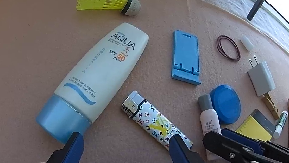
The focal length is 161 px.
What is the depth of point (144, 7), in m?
0.213
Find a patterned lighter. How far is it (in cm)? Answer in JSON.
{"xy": [155, 120], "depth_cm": 14.6}
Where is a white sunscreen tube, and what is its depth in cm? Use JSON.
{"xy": [97, 77], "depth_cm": 13.4}
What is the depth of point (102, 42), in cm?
15.2
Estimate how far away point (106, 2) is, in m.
0.173
